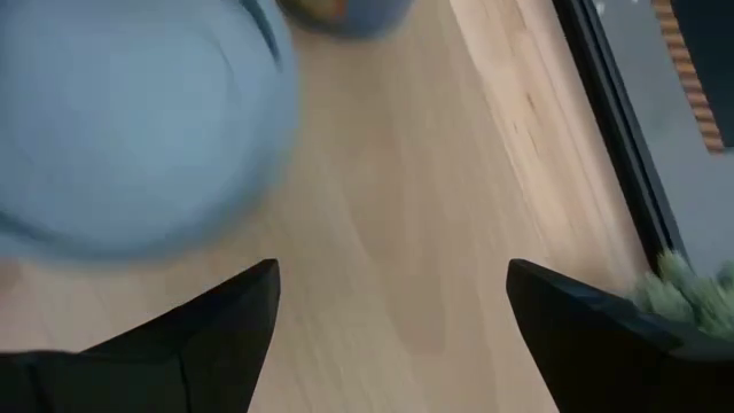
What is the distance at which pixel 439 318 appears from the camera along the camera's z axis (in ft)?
0.531

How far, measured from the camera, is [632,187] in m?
0.357

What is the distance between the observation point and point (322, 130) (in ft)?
0.514

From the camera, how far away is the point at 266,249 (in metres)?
0.149

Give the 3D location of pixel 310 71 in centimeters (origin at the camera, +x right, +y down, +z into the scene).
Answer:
(-2.3, -5.8, 15.7)

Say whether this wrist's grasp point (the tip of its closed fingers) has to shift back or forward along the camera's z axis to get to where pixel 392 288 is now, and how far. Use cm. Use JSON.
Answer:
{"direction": "forward", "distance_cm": 5.0}

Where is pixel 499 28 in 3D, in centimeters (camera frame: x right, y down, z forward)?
(12.7, -17.1, 34.9)

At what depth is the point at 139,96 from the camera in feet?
0.461

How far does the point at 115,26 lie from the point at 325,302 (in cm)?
13.3

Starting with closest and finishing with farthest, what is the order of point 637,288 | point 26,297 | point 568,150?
point 26,297 < point 637,288 < point 568,150

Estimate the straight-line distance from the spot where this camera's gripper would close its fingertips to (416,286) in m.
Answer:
0.055

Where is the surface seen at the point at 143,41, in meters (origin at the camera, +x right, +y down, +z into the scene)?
(-0.085, -0.064, 0.141)

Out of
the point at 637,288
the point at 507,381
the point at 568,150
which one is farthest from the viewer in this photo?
the point at 568,150

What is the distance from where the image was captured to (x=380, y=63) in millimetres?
163

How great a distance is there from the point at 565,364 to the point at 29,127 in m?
0.182

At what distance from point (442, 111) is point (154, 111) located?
11.9cm

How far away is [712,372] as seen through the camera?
0.052 meters

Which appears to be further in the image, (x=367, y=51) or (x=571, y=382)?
(x=367, y=51)

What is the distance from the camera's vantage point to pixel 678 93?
143.4 cm

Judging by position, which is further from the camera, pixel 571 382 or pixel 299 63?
pixel 299 63

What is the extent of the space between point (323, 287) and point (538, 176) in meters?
0.270

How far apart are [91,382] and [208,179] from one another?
0.376 ft

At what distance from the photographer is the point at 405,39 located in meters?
0.166

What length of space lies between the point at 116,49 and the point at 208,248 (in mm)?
82

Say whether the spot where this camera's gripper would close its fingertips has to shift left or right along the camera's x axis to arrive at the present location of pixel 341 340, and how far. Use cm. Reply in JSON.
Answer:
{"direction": "left", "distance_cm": 2.0}

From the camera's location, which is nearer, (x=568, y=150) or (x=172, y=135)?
(x=172, y=135)

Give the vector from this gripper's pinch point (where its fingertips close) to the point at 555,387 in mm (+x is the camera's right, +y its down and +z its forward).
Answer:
(34, 23, -23)
